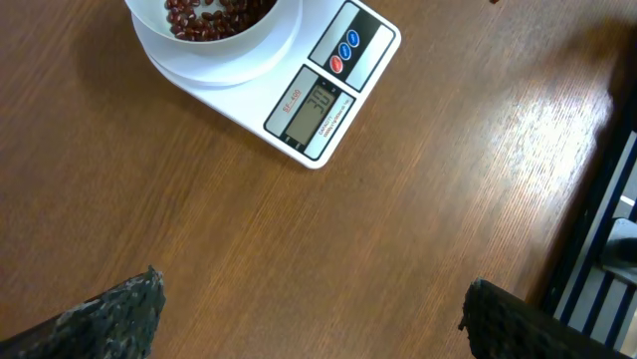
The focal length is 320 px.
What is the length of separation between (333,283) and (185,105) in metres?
0.210

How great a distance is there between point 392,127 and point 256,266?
17.6 centimetres

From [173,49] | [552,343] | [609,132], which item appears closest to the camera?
[552,343]

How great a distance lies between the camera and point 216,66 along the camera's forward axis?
261 mm

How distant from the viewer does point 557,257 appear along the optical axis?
11.44 inches

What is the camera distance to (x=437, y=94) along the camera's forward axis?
0.304m

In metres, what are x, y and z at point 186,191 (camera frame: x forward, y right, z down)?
(0.288, -0.118, 0.010)

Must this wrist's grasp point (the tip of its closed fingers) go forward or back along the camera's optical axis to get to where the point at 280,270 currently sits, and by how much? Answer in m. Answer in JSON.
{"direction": "forward", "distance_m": 0.187}

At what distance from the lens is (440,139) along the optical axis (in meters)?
0.300

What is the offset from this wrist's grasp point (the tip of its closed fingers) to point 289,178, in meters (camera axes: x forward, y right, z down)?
(0.197, -0.026, -0.036)

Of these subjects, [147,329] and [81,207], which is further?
[81,207]

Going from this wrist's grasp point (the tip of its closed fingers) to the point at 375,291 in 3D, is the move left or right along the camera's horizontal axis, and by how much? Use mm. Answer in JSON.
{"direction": "right", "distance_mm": 51}

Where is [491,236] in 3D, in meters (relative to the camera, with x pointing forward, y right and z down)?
(0.291, 0.156, 0.051)

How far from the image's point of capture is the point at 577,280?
27.6 cm

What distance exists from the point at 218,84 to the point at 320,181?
0.120 meters

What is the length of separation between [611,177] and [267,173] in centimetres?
30.9

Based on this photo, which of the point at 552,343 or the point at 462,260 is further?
the point at 462,260

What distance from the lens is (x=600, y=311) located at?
0.275 meters

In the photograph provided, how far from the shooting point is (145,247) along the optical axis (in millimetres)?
282

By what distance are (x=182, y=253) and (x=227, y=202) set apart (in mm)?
58

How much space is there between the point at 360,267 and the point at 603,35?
1.079 feet

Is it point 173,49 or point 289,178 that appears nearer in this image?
point 173,49

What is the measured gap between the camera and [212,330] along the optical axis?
0.903 feet

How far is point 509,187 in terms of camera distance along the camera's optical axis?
296 millimetres

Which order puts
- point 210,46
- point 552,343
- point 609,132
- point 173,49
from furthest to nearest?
1. point 609,132
2. point 173,49
3. point 210,46
4. point 552,343

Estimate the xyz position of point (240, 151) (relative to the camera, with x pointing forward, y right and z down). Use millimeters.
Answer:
(294, -71, -27)

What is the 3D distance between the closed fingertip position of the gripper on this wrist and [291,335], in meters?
0.208
